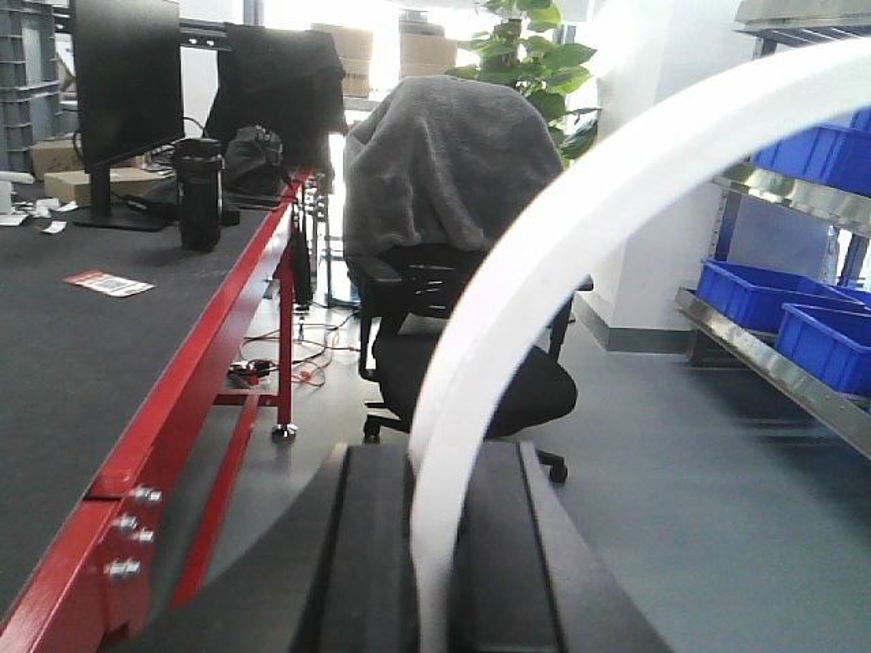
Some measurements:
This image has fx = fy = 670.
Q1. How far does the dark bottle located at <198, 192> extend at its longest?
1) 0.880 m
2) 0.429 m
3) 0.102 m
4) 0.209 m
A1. 4)

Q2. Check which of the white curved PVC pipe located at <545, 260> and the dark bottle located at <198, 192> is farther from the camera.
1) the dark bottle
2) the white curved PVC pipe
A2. 1)

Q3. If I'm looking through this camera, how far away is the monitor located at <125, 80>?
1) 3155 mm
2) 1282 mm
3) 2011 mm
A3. 2)

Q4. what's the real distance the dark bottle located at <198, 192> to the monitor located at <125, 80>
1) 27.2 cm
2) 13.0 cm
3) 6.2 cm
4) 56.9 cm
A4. 1)

